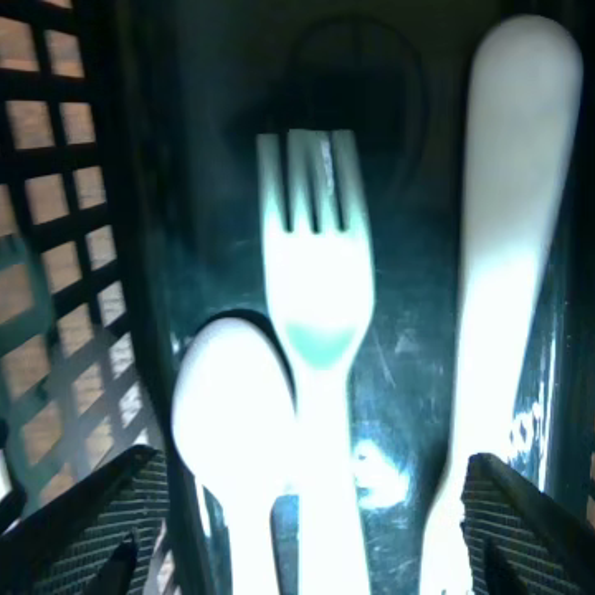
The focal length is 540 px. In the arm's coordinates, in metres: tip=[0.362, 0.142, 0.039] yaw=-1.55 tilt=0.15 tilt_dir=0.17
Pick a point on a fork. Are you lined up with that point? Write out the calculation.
Fork: pixel (318, 248)
Where the gripper would land: (315, 392)
Offset right in the image ≈ 0.001 m
Offset up in the image ≈ 0.036 m
Image right, in the arm's axes = (cos(yaw), sin(yaw)) = (cos(-1.55), sin(-1.55)) = (0.021, -1.000)
Image up, in the arm's axes = (-sin(yaw), cos(yaw)) = (1.000, 0.021)
Move = offset right · image right + offset up · image up = 0.001 · (0.021, -1.000) + 0.036 · (1.000, 0.021) = (0.036, 0.000) m
Target = tip + move = (0.362, 0.142) + (0.036, 0.000) = (0.398, 0.142) m
Length of the move = √(0.036² + 0.000²) = 0.036 m
Lined up (within 0.02 m)? 0.036 ≥ 0.02, so no
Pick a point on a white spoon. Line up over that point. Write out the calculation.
White spoon: pixel (233, 407)
Where the gripper would land: (315, 392)
Offset right in the image ≈ -0.019 m
Offset up in the image ≈ -0.004 m
Image right, in the arm's axes = (cos(yaw), sin(yaw)) = (cos(-1.55), sin(-1.55)) = (0.021, -1.000)
Image up, in the arm's axes = (-sin(yaw), cos(yaw)) = (1.000, 0.021)
Move = offset right · image right + offset up · image up = -0.019 · (0.021, -1.000) + (-0.004) · (1.000, 0.021) = (-0.004, 0.019) m
Target = tip + move = (0.362, 0.142) + (-0.004, 0.019) = (0.358, 0.161) m
Length of the move = √((-0.004)² + 0.019²) = 0.019 m
Lined up already (within 0.02 m)? 0.019 < 0.02, so yes
